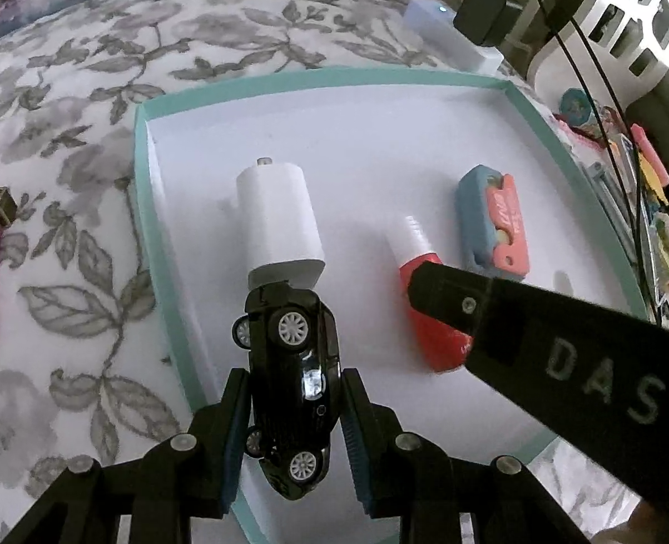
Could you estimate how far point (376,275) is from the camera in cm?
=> Approximately 16.7 centimetres.
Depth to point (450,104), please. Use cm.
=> The depth is 24.1 centimetres.
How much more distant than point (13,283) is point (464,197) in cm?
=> The gap is 6.8 centimetres.
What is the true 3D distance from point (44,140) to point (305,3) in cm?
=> About 28.3 centimetres.
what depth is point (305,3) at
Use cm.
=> Roughly 27.8 centimetres from the viewpoint.
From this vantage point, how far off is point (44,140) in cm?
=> Looks like 15.5 centimetres.
